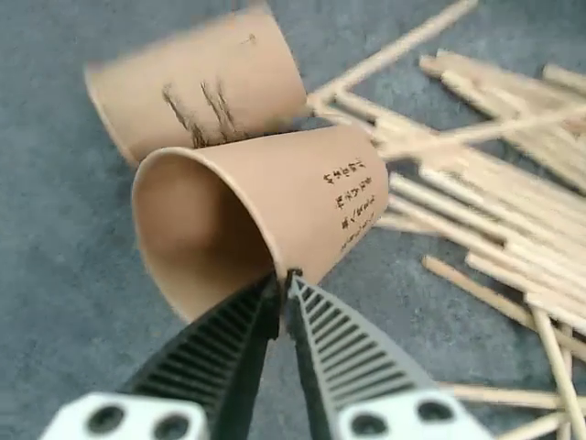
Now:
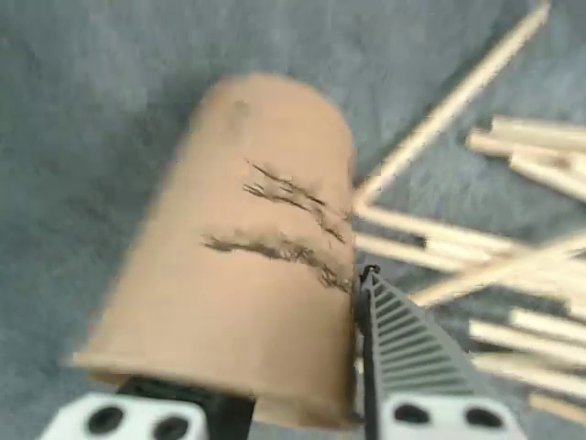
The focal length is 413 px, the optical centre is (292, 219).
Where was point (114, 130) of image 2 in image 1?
[194, 17]
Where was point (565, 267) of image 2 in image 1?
[466, 153]
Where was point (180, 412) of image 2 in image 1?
on the gripper
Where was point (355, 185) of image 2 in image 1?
[339, 76]
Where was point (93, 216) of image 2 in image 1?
hidden
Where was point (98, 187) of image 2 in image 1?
hidden
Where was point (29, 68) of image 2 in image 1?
out of view
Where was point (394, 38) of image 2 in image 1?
out of view
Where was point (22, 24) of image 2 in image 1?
out of view
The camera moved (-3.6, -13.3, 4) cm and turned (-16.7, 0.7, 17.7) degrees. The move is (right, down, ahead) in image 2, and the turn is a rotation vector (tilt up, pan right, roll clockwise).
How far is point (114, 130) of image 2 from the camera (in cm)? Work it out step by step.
Match in image 1: (194, 17)
Lens distortion: small
Corrected for the turn = (194, 17) rotated by (16.7, -0.7, -17.7) degrees = (78, -108)
Parallax in y = -108 − 130 = -238 px
Pixels from centre = -108 − 219 = -327 px
Depth = (focal length × move down − pixels from centre × move ahead) ÷ parallax = (413 × (-13.3) − (-327) × 4) ÷ (-238) = (-5492.9 − (-1308)) ÷ (-238) = -4184.9 ÷ (-238) = 17.6 cm
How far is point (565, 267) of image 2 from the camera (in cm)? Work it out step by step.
Match in image 1: (466, 153)
Lens distortion: small
Corrected for the turn = (466, 153) rotated by (16.7, -0.7, -17.7) degrees = (429, -35)
Parallax in y = -35 − 267 = -302 px
Pixels from centre = -35 − 219 = -254 px
Depth = (focal length × move down − pixels from centre × move ahead) ÷ parallax = (413 × (-13.3) − (-254) × 4) ÷ (-302) = (-5492.9 − (-1016)) ÷ (-302) = -4476.9 ÷ (-302) = 14.8 cm
